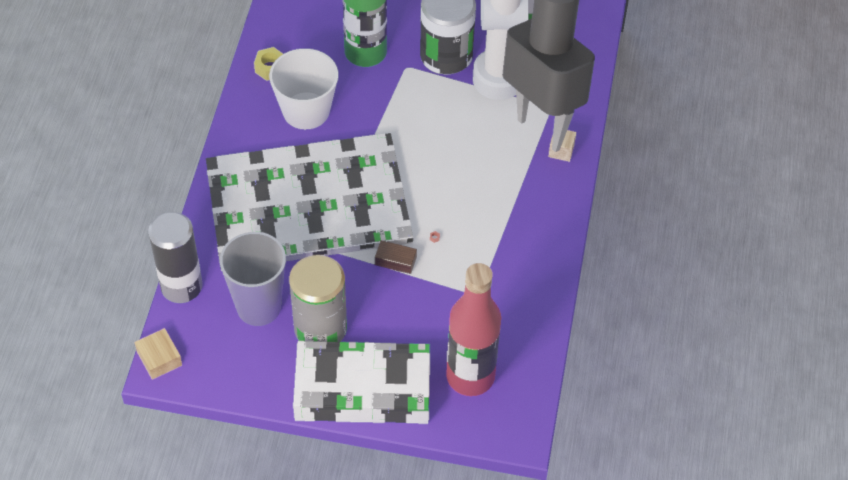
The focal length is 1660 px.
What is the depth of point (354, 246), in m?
2.129
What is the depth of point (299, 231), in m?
2.137
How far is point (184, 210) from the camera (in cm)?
217.1
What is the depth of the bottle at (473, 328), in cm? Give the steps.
Physical span ≈ 5.8 cm
Endpoints: (449, 327), (499, 331)
Span in pixels = √((499 - 449)² + (331 - 327)²) = 50 px
Distance from the camera = focal length · physical span / span in pixels = 1660 · 5.8 / 50 = 192.6 cm
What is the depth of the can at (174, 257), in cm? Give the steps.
Physical span ≈ 5.0 cm
Endpoints: (155, 261), (196, 253)
Span in pixels = √((196 - 155)² + (261 - 253)²) = 42 px
Distance from the camera = focal length · physical span / span in pixels = 1660 · 5.0 / 42 = 197.6 cm
